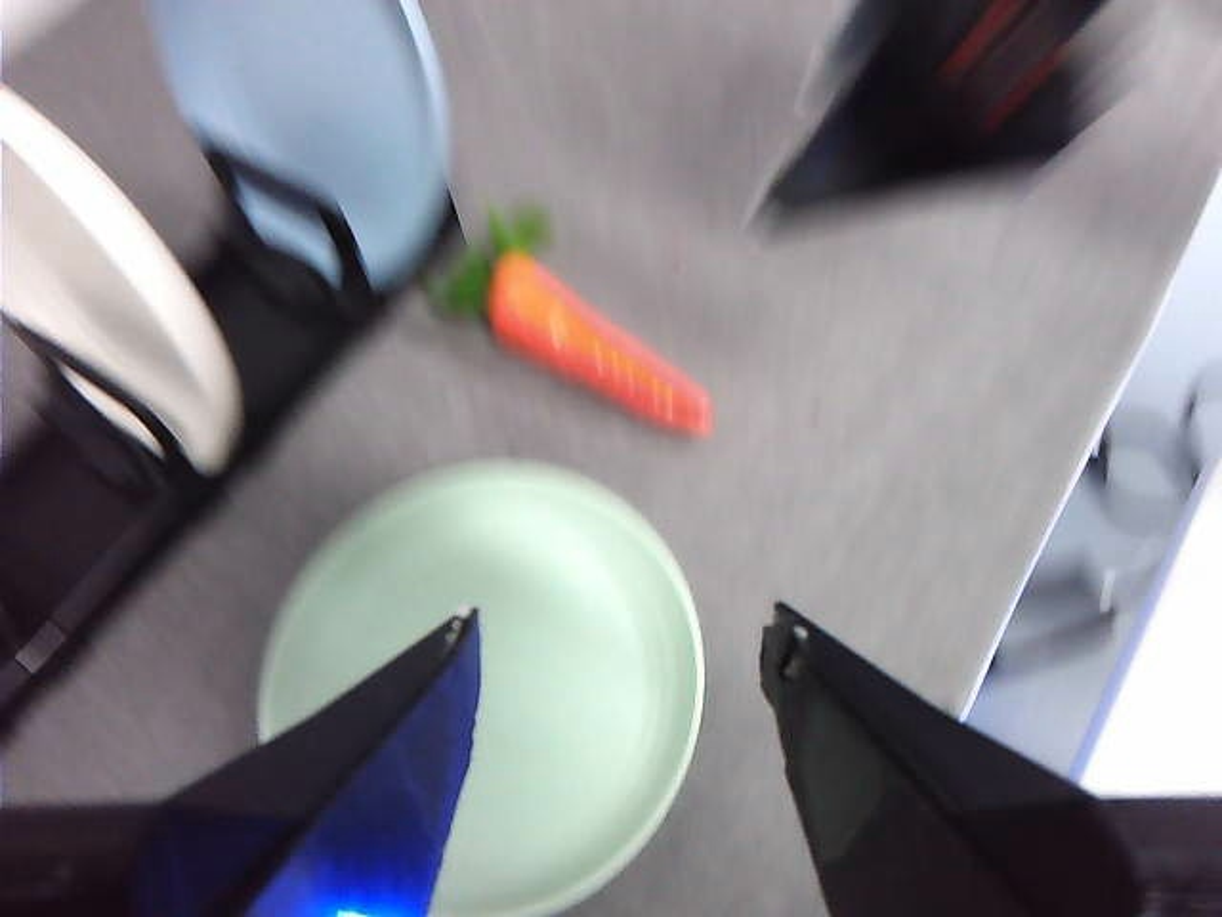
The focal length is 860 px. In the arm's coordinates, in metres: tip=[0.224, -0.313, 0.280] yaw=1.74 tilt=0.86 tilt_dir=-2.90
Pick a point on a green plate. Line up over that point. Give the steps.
Green plate: at (518, 652)
Going straight down, the gripper lands at: (690, 845)
Offset right in the picture ≈ -0.075 m
Offset up in the picture ≈ 0.082 m
Picture right, in the arm's axes = (cos(yaw), sin(yaw)) = (cos(1.74), sin(1.74)) = (-0.168, 0.986)
Picture up, in the arm's axes = (-sin(yaw), cos(yaw)) = (-0.986, -0.168)
Move = offset right × picture right + offset up × picture up = -0.075 × (-0.168, 0.986) + 0.082 × (-0.986, -0.168) = (-0.068, -0.088) m
Goal = tip + move = (0.224, -0.313) + (-0.068, -0.088) = (0.156, -0.401) m
Distance to move = √((-0.068)² + (-0.088)²) = 0.111 m
Lined up to begin with (within 0.02 m)? 0.111 ≥ 0.02, so no
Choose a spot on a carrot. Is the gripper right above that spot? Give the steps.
Carrot: at (594, 352)
Going straight down, the gripper lands at: (690, 845)
Offset right in the picture ≈ -0.037 m
Offset up in the picture ≈ 0.227 m
Picture right, in the arm's axes = (cos(yaw), sin(yaw)) = (cos(1.74), sin(1.74)) = (-0.168, 0.986)
Picture up, in the arm's axes = (-sin(yaw), cos(yaw)) = (-0.986, -0.168)
Move = offset right × picture right + offset up × picture up = -0.037 × (-0.168, 0.986) + 0.227 × (-0.986, -0.168) = (-0.218, -0.075) m
Goal = tip + move = (0.224, -0.313) + (-0.218, -0.075) = (0.006, -0.388) m
Distance to move = √((-0.218)² + (-0.075)²) = 0.231 m
Lined up (within 0.02 m)? 0.231 ≥ 0.02, so no
